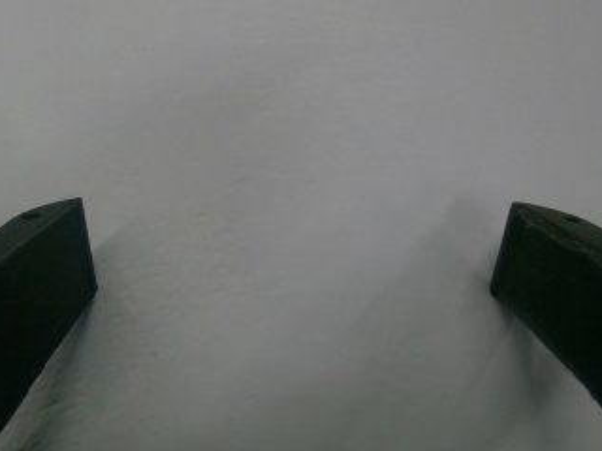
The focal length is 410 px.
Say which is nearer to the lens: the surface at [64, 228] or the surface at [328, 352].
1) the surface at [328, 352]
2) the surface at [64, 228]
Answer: 2) the surface at [64, 228]
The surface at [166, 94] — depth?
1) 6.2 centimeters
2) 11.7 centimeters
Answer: 2) 11.7 centimeters
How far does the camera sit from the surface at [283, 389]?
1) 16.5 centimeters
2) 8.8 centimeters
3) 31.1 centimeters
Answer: 2) 8.8 centimeters
